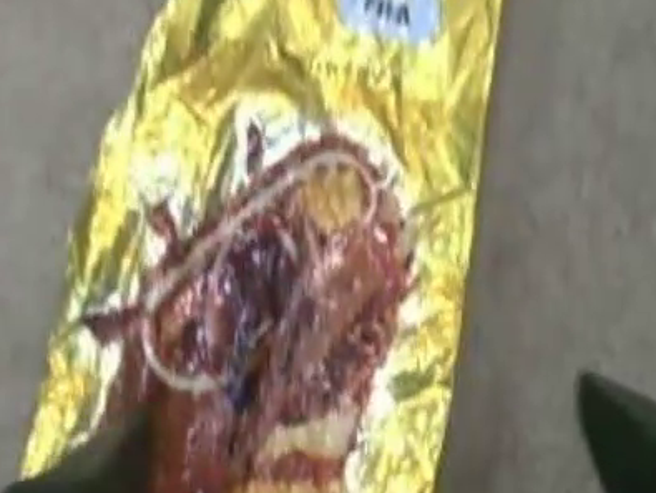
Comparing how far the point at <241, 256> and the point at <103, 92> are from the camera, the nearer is the point at <241, 256>.
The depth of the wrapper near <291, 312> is 14.5 cm.
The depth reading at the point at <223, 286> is 14.6 cm.
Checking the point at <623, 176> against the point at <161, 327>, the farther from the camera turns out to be the point at <623, 176>.
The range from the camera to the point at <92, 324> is 14.6 cm.
